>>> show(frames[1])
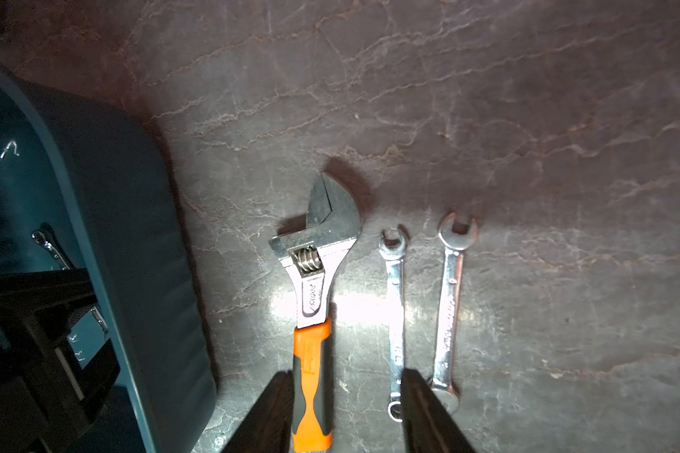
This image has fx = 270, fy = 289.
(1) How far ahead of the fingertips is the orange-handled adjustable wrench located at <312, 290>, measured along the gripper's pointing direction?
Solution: Approx. 6.8 cm.
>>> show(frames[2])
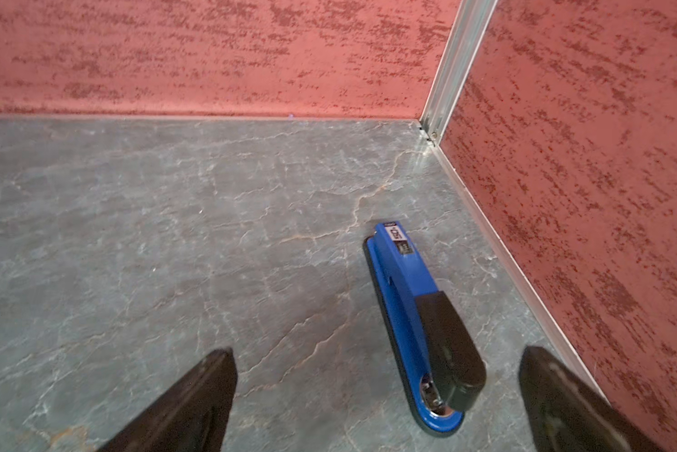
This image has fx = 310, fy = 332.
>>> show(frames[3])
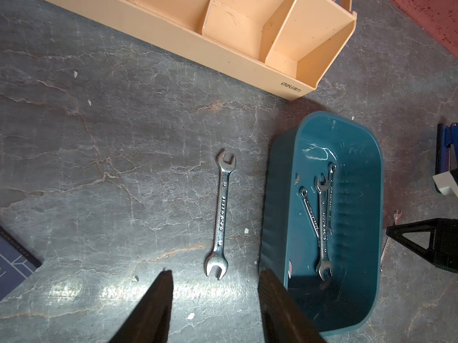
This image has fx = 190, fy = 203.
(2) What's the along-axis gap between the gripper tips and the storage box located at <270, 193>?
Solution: Close to 15.1 cm.
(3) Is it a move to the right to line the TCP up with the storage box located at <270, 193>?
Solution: Yes.
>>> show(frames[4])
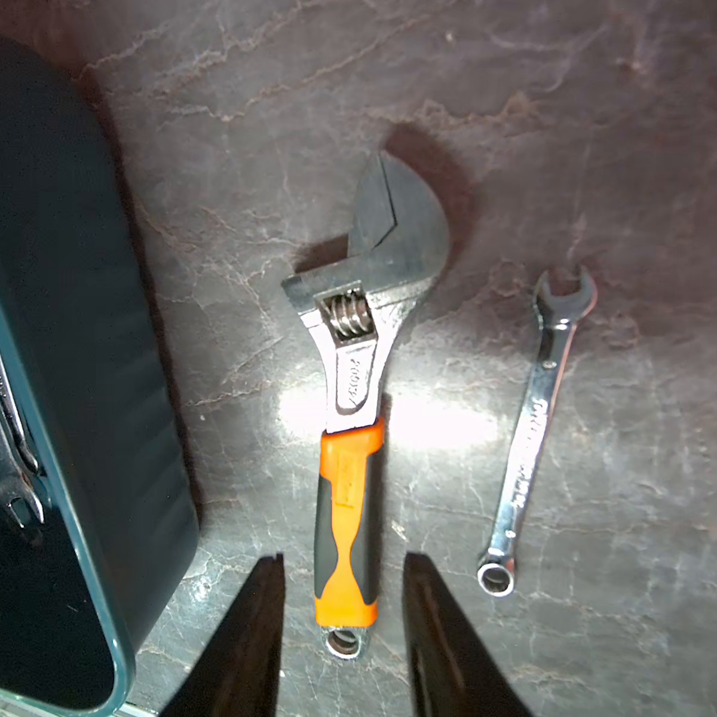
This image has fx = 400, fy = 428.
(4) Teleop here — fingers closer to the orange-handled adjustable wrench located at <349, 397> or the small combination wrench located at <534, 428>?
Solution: Looks like the orange-handled adjustable wrench.
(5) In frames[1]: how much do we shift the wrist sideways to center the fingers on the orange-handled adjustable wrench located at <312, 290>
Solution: 2.0 cm left, more or less.
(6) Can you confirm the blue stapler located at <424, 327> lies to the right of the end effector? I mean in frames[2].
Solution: Yes.
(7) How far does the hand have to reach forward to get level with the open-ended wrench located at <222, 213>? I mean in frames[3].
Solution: 13.4 cm or so.
